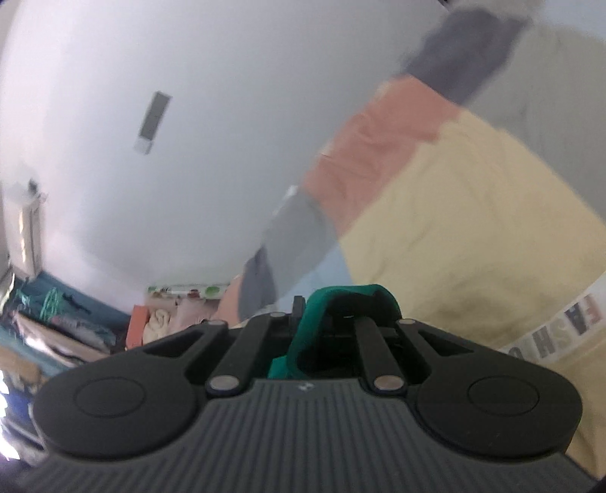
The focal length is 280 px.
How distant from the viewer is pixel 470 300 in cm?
15.4

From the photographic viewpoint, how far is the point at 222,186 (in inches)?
61.15

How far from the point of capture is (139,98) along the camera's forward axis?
1.17 m

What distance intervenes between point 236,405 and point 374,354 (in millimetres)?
39

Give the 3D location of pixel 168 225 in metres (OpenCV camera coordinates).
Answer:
(-0.906, -0.116, 1.634)

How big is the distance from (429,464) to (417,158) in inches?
10.15

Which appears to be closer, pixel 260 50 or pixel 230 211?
pixel 260 50

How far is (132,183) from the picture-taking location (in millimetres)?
1433

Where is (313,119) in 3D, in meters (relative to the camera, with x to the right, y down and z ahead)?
(0.015, -0.664, 1.406)

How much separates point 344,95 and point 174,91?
0.91 m

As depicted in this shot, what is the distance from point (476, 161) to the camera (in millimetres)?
185

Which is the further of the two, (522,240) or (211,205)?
(211,205)

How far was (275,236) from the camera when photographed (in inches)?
18.55

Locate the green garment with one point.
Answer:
[352,292]

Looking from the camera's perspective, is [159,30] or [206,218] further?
[206,218]

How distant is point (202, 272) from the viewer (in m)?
1.88

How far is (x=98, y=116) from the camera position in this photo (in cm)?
115.4

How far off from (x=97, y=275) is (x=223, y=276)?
1081 mm
